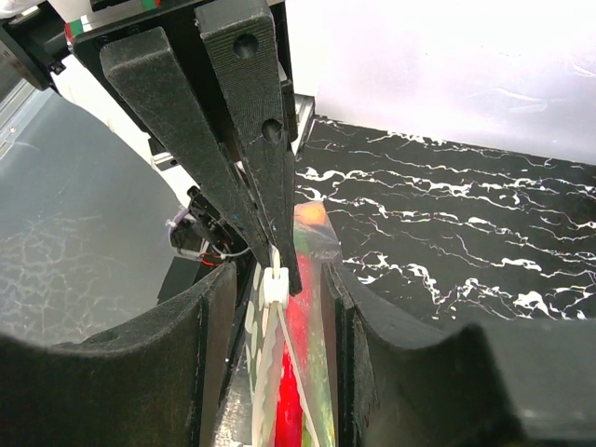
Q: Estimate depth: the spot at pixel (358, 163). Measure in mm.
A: Relative to the camera, the spot at pixel (358, 163) sits at a depth of 600 mm.
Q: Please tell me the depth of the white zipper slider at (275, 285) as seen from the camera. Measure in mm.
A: The white zipper slider at (275, 285) sits 167 mm from the camera.
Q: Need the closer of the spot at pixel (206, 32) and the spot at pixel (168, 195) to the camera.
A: Looking at the spot at pixel (206, 32) and the spot at pixel (168, 195), what sits nearer the lens is the spot at pixel (206, 32).
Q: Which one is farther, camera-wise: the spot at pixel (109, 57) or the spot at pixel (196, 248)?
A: Ranking the spot at pixel (109, 57) and the spot at pixel (196, 248) by depth, the farther comes out as the spot at pixel (196, 248).
